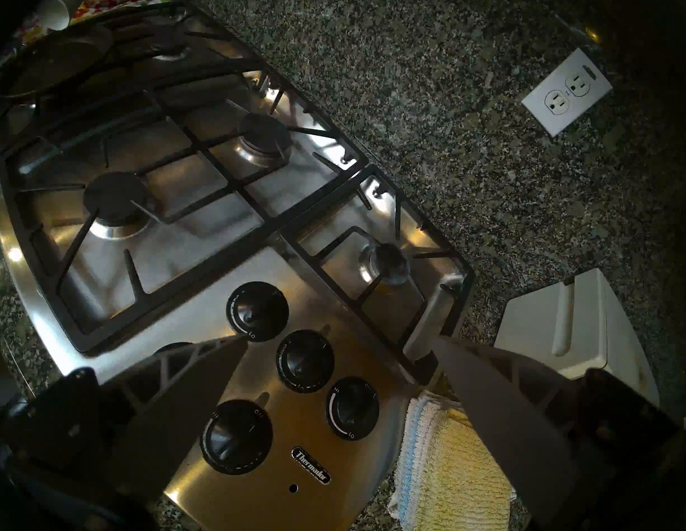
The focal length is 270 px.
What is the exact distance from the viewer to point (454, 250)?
0.465 metres

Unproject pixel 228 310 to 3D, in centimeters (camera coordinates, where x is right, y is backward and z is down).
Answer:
(-12.2, -28.2, 4.8)

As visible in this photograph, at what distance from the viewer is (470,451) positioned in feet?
0.810

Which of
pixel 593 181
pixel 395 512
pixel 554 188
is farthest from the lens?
pixel 554 188

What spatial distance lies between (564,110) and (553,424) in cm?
43.3

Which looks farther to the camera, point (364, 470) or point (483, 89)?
point (483, 89)

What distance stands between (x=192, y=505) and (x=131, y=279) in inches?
8.48

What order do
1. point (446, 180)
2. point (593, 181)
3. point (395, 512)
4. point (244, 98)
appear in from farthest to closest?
1. point (446, 180)
2. point (244, 98)
3. point (593, 181)
4. point (395, 512)

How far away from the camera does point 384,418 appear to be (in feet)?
1.020

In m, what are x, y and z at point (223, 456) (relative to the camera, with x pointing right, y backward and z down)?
(-0.108, -0.220, 0.173)

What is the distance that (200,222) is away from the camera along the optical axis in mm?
331

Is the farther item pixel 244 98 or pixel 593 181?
pixel 244 98

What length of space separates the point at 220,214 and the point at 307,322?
18.1 cm

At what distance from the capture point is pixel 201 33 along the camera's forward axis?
43.0 centimetres

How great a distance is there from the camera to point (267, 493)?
22.4 cm

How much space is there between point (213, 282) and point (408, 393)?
0.274 m

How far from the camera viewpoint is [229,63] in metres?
0.424

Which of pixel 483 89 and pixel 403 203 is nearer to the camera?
pixel 483 89

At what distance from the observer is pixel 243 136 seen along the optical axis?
0.385 metres

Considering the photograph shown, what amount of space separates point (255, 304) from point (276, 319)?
0.093 feet

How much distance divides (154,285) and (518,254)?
0.558 meters

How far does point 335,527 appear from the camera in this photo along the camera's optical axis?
0.770ft

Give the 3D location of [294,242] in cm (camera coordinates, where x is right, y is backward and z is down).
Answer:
(-5.9, -32.7, -2.8)
